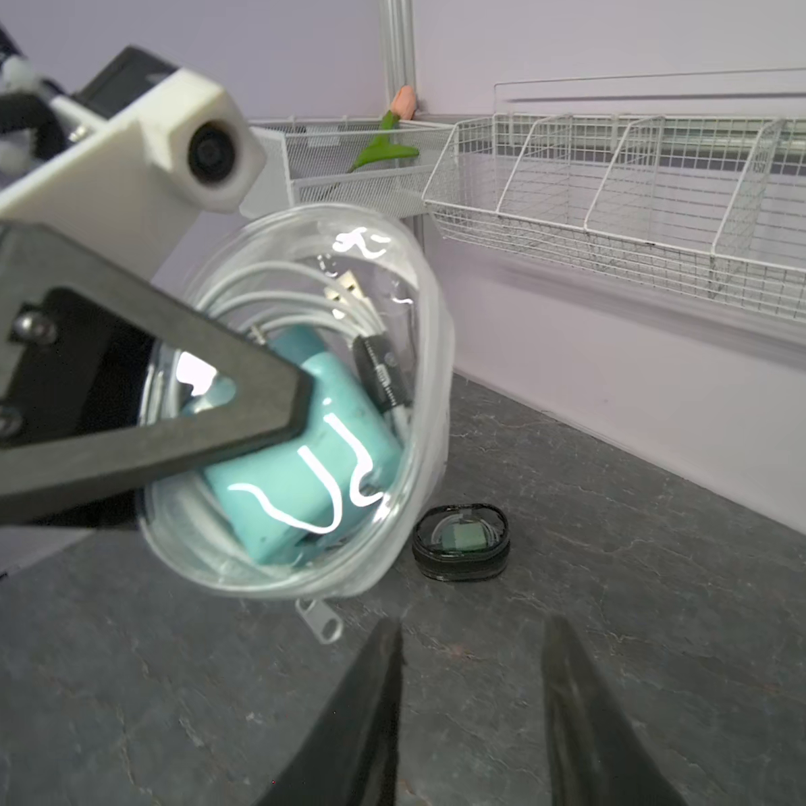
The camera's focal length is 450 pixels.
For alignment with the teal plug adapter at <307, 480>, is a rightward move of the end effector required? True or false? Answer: False.
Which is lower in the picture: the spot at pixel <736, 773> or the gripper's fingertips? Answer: The spot at pixel <736, 773>.
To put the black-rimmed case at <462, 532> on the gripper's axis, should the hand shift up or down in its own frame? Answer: Down.
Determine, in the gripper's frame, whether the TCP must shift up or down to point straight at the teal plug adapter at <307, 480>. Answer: Up.
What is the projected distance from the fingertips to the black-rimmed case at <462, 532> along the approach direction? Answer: 30.8 cm.
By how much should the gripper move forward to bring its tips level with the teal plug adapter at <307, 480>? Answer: 1.9 cm.
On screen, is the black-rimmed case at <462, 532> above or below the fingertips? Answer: Above.
